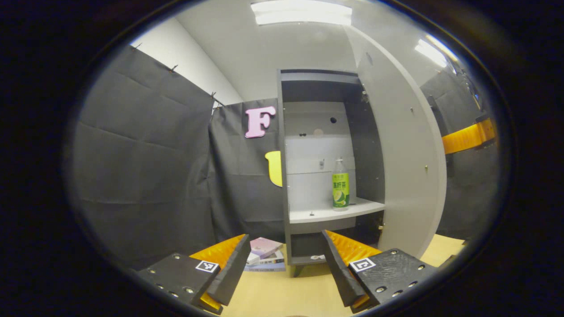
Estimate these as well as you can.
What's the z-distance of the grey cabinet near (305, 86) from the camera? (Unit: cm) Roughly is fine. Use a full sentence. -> The grey cabinet near (305, 86) appears at a camera distance of 58 centimeters.
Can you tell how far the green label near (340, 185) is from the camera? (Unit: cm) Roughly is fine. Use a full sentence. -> From where the picture was taken, the green label near (340, 185) is about 47 centimeters away.
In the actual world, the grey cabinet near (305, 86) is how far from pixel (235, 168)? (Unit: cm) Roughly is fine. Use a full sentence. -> Measured point to point, the grey cabinet near (305, 86) and pixel (235, 168) are 85 centimeters apart.
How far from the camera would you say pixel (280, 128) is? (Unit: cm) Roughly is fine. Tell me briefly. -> The depth at pixel (280, 128) is 45 centimeters.
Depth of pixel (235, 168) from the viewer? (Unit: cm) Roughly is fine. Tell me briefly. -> The range from the camera to pixel (235, 168) is 110 centimeters.
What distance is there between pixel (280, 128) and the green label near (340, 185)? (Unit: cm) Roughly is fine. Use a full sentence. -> A straight line from pixel (280, 128) to the green label near (340, 185) would be 31 centimeters long.
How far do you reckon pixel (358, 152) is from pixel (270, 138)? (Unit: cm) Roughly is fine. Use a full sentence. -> In the real scene, pixel (358, 152) and pixel (270, 138) are separated by 75 centimeters, point to point.
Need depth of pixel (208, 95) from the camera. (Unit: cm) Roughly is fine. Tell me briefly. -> The camera is separated from pixel (208, 95) by 122 centimeters.
